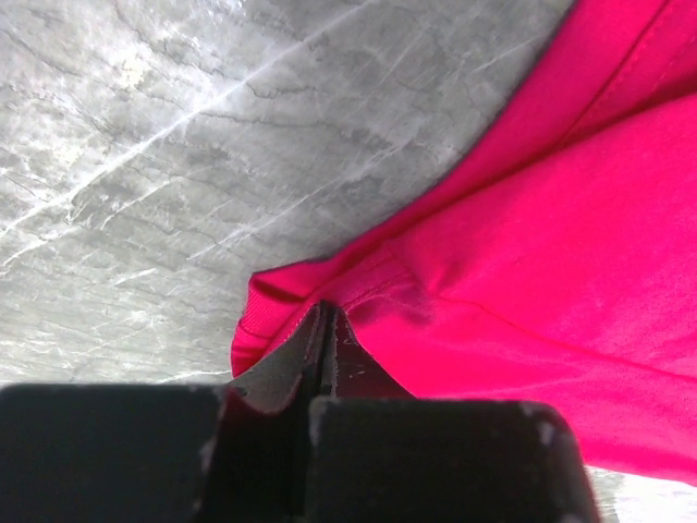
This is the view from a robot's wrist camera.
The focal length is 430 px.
**How far does the surface at x=48, y=320 sit from the surface at x=443, y=226?
a. 6.3 in
b. 11.5 in**
a. 6.3 in

**Judging from the image, how far is the surface at x=62, y=268 from the surface at x=154, y=364?
a. 1.3 in
b. 2.7 in**
b. 2.7 in

**I'd like the distance from the camera to the surface at x=282, y=140.
a. 4.3 in
b. 7.9 in
c. 2.4 in**
a. 4.3 in

**Looking from the camera, how much further away is the surface at x=154, y=364 than the surface at x=62, y=268?
a. 0.5 in
b. 1.9 in
c. 0.8 in
d. 1.3 in**
b. 1.9 in

**Compute the norm of the vector from the surface at x=282, y=140 to the surface at x=110, y=207.
a. 1.2 in
b. 2.3 in**
b. 2.3 in

**I need to know: is the surface at x=415, y=112 nearer the camera than the surface at x=110, y=207 is?
a. No
b. Yes**
b. Yes

**The surface at x=443, y=226 — depth?
a. 15.7 in
b. 4.9 in
c. 8.8 in**
b. 4.9 in

